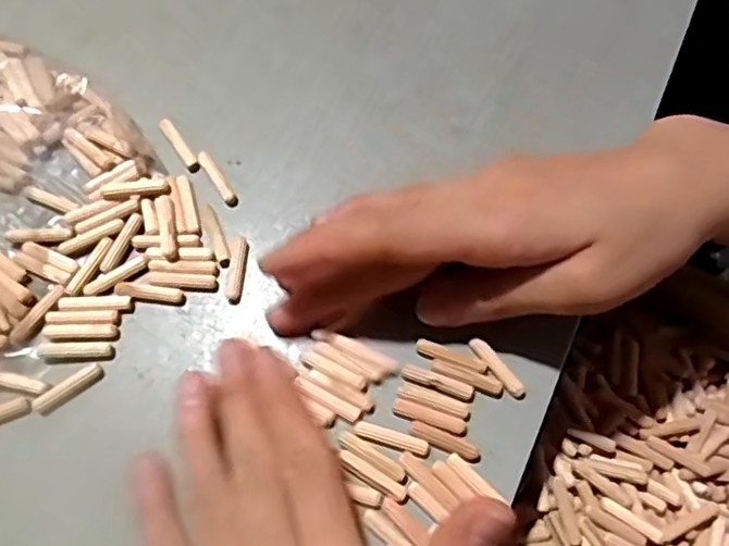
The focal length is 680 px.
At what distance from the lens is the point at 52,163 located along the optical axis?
31.7 centimetres

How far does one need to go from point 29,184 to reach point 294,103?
0.127 meters

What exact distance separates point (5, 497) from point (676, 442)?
29.9cm

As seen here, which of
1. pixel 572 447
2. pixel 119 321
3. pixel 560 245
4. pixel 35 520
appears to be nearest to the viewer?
pixel 560 245

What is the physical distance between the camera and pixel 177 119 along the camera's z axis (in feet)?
1.057

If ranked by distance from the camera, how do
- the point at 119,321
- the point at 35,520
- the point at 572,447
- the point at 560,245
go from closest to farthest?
the point at 560,245 < the point at 35,520 < the point at 119,321 < the point at 572,447

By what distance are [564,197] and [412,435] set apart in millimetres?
108

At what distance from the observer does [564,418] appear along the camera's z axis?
0.323 m

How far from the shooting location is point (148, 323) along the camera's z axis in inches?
11.34

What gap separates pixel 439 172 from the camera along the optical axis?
0.314 metres

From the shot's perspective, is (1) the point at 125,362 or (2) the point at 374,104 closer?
(1) the point at 125,362

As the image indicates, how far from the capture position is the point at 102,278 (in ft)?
0.957

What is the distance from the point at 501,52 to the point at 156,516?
260 mm

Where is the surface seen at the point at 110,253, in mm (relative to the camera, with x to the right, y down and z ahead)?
(-111, -8, 297)

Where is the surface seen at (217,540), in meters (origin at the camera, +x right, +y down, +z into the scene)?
(-0.052, 0.094, 0.239)

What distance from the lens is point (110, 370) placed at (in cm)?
28.0

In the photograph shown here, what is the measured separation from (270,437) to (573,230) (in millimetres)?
132

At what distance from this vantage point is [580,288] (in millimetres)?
239

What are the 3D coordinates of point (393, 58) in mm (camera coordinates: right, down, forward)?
(14, -107, 339)

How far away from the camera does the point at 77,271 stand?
0.963ft

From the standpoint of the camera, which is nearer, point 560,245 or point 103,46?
point 560,245

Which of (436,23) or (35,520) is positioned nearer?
(35,520)

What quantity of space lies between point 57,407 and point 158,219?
3.49 inches
